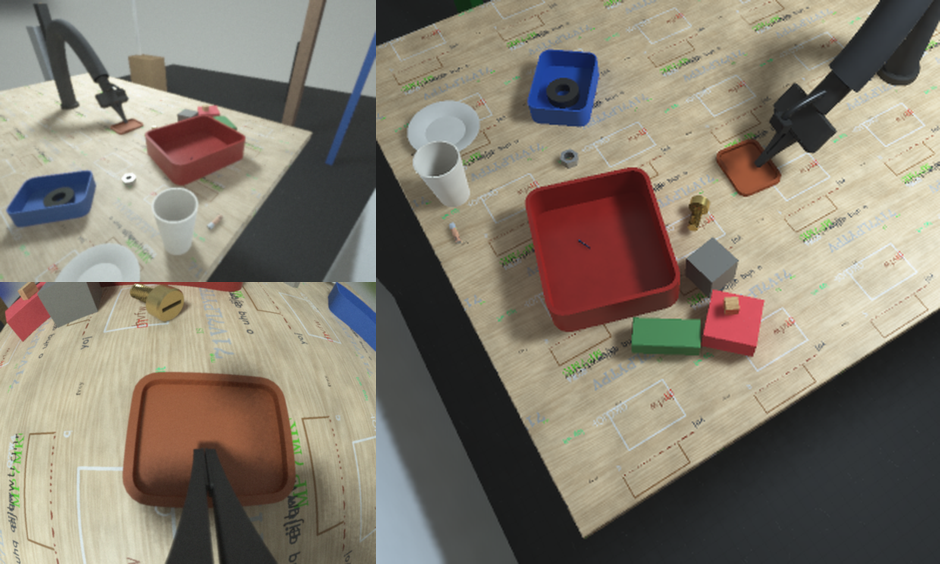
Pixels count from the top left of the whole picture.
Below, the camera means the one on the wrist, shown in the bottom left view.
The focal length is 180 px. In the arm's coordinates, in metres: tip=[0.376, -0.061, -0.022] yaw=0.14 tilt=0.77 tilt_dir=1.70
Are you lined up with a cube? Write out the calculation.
Cube: at (70, 300)
Where the gripper would land if lowered vertically: (202, 455)
Gap right in the image: about -0.155 m
Gap up in the image: about 0.170 m
Image right, in the arm's axes = (cos(yaw), sin(yaw)) = (cos(0.14), sin(0.14)) = (0.990, 0.140)
Image up, in the arm's axes = (-sin(yaw), cos(yaw)) = (-0.140, 0.990)
Move = gap right * image right + gap up * image up = -0.155 * (0.990, 0.140) + 0.170 * (-0.140, 0.990) = (-0.177, 0.147) m
Target = tip + move = (0.376, -0.061) + (-0.177, 0.147) = (0.199, 0.086) m
Length of the move = sqrt((-0.177)^2 + 0.147^2) = 0.230 m
Lined up (within 0.02 m)? 0.230 >= 0.02, so no
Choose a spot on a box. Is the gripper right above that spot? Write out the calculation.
Box: at (27, 315)
Where the gripper would land if lowered vertically: (202, 455)
Gap right in the image: about -0.248 m
Gap up in the image: about 0.180 m
Image right, in the arm's axes = (cos(yaw), sin(yaw)) = (cos(0.14), sin(0.14)) = (0.990, 0.140)
Image up, in the arm's axes = (-sin(yaw), cos(yaw)) = (-0.140, 0.990)
Move = gap right * image right + gap up * image up = -0.248 * (0.990, 0.140) + 0.180 * (-0.140, 0.990) = (-0.271, 0.143) m
Target = tip + move = (0.376, -0.061) + (-0.271, 0.143) = (0.105, 0.082) m
Length of the move = sqrt((-0.271)^2 + 0.143^2) = 0.306 m
Lined up (within 0.02 m)? 0.306 >= 0.02, so no
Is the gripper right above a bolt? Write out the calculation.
Bolt: at (159, 300)
Where the gripper would land if lowered vertically: (202, 455)
Gap right in the image: about -0.037 m
Gap up in the image: about 0.132 m
Image right, in the arm's axes = (cos(yaw), sin(yaw)) = (cos(0.14), sin(0.14)) = (0.990, 0.140)
Image up, in the arm's axes = (-sin(yaw), cos(yaw)) = (-0.140, 0.990)
Move = gap right * image right + gap up * image up = -0.037 * (0.990, 0.140) + 0.132 * (-0.140, 0.990) = (-0.055, 0.126) m
Target = tip + move = (0.376, -0.061) + (-0.055, 0.126) = (0.321, 0.065) m
Length of the move = sqrt((-0.055)^2 + 0.126^2) = 0.137 m
Lined up (within 0.02 m)? 0.137 >= 0.02, so no
